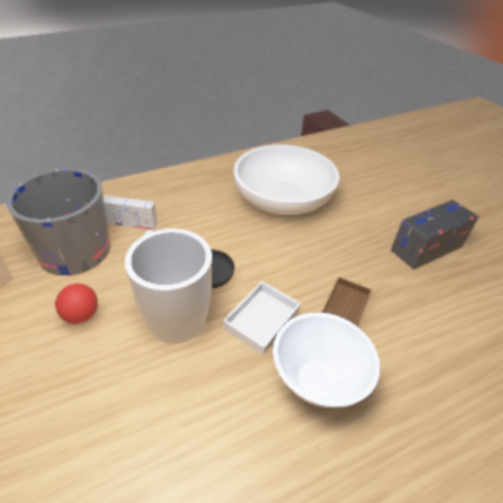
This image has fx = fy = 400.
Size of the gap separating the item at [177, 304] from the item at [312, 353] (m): 0.070 meters
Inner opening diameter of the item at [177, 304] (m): 0.065 meters
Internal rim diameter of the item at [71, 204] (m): 0.086 meters
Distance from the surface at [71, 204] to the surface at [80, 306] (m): 0.157 meters
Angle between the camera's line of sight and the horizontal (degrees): 44°
